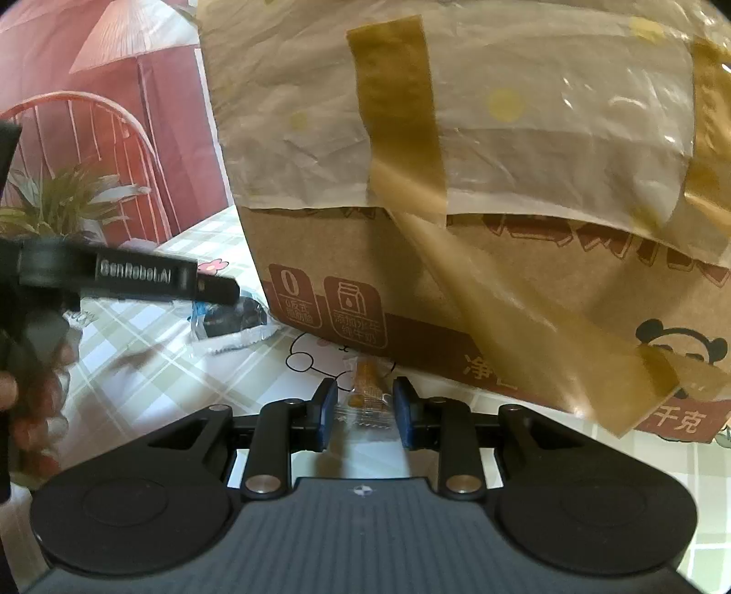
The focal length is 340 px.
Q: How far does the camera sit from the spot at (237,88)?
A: About 13.2 centimetres.
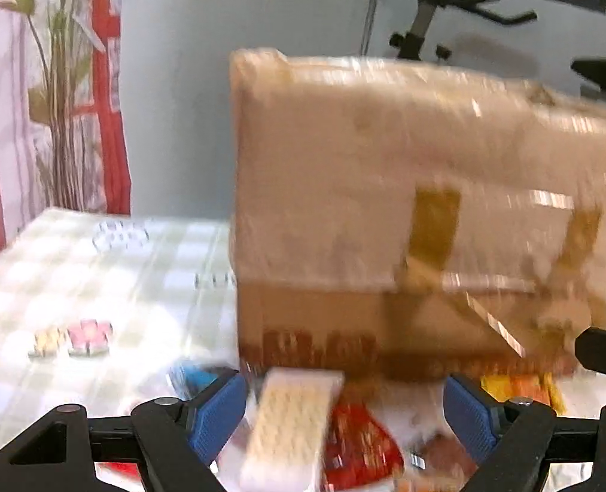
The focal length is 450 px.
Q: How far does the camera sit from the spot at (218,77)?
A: About 127.2 centimetres.
